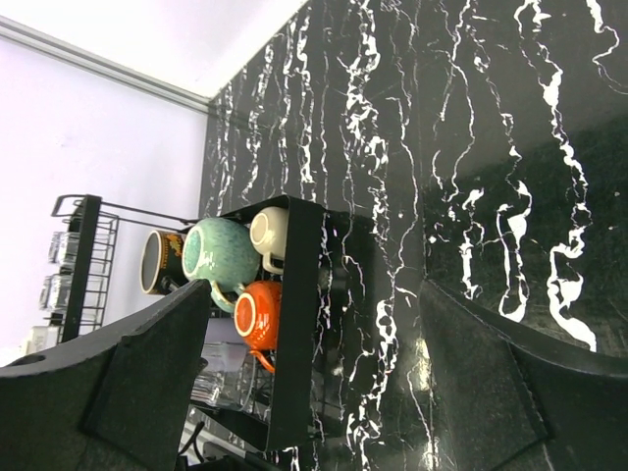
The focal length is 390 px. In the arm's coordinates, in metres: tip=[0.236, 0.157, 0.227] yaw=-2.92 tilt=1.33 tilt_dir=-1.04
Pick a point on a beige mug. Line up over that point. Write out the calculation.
Beige mug: pixel (269, 225)
Where the gripper would land: (550, 321)
Error right in the picture ≈ -0.252 m
Error up in the picture ≈ 0.129 m
Picture right, in the arm's axes = (cos(yaw), sin(yaw)) = (cos(-2.92), sin(-2.92)) = (-0.976, -0.220)
Picture up, in the arm's axes = (-sin(yaw), cos(yaw)) = (0.220, -0.976)
Move = error right × picture right + error up × picture up = -0.252 × (-0.976, -0.220) + 0.129 × (0.220, -0.976) = (0.274, -0.070) m
Target = tip + move = (0.236, 0.157) + (0.274, -0.070) = (0.510, 0.087) m
Distance to move = √(0.274² + (-0.070)²) = 0.283 m
Already lined up (within 0.02 m)? 0.283 ≥ 0.02, so no
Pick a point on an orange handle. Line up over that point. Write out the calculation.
Orange handle: pixel (256, 353)
Where the gripper would land: (550, 321)
Error right in the picture ≈ -0.287 m
Error up in the picture ≈ -0.015 m
Picture right, in the arm's axes = (cos(yaw), sin(yaw)) = (cos(-2.92), sin(-2.92)) = (-0.976, -0.220)
Picture up, in the arm's axes = (-sin(yaw), cos(yaw)) = (0.220, -0.976)
Move = error right × picture right + error up × picture up = -0.287 × (-0.976, -0.220) + (-0.015) × (0.220, -0.976) = (0.277, 0.078) m
Target = tip + move = (0.236, 0.157) + (0.277, 0.078) = (0.513, 0.235) m
Distance to move = √(0.277² + 0.078²) = 0.288 m
Already lined up (within 0.02 m)? 0.288 ≥ 0.02, so no
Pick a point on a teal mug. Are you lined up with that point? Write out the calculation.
Teal mug: pixel (221, 255)
Where the gripper would land: (550, 321)
Error right in the picture ≈ -0.348 m
Error up in the picture ≈ 0.111 m
Picture right, in the arm's axes = (cos(yaw), sin(yaw)) = (cos(-2.92), sin(-2.92)) = (-0.976, -0.220)
Picture up, in the arm's axes = (-sin(yaw), cos(yaw)) = (0.220, -0.976)
Move = error right × picture right + error up × picture up = -0.348 × (-0.976, -0.220) + 0.111 × (0.220, -0.976) = (0.364, -0.032) m
Target = tip + move = (0.236, 0.157) + (0.364, -0.032) = (0.600, 0.125) m
Distance to move = √(0.364² + (-0.032)²) = 0.365 m
Lined up (within 0.02 m)? 0.365 ≥ 0.02, so no
